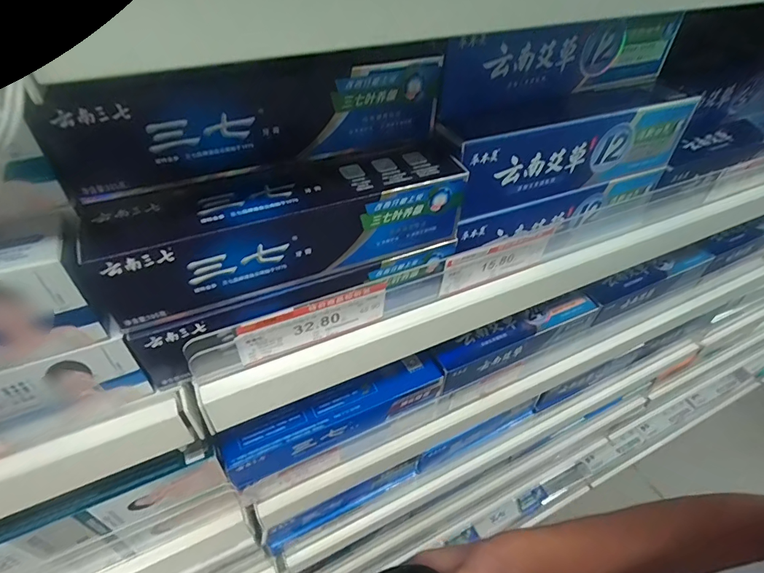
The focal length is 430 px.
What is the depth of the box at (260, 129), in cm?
24.1
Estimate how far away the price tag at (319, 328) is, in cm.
28.2
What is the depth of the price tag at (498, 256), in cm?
33.3
